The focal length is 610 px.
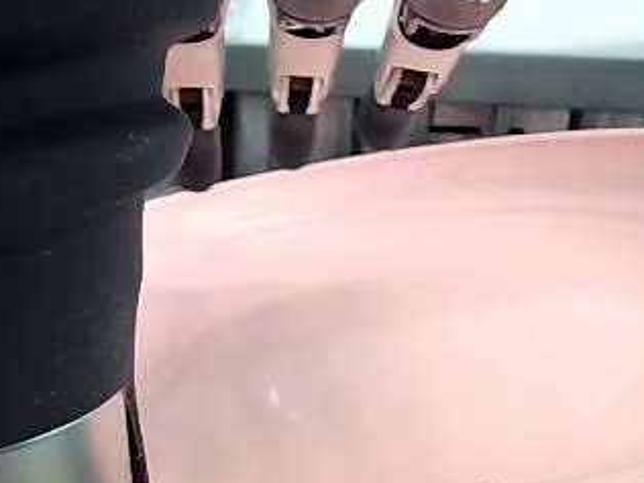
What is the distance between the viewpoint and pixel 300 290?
8.55 inches

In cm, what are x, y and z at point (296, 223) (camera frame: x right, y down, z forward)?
(-1.0, -0.7, 24.6)

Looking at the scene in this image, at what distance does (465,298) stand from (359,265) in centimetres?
4.0

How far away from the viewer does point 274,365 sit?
0.182 metres

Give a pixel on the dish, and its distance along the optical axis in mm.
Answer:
(510, 318), 186 mm

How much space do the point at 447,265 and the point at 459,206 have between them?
0.085 feet

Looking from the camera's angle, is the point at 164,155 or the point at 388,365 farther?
the point at 388,365

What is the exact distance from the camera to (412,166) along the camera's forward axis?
0.242 meters

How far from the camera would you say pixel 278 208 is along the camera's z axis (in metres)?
0.250

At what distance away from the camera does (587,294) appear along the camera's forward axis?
0.184m

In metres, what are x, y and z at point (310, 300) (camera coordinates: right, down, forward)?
(-0.004, 0.020, 0.213)

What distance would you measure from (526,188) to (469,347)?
68 millimetres

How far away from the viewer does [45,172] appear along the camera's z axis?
46 millimetres

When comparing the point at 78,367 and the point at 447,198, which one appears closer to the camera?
the point at 78,367

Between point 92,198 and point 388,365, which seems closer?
point 92,198

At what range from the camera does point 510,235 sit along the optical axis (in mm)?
214

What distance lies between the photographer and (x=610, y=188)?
0.670 feet

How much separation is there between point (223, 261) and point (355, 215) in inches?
2.11
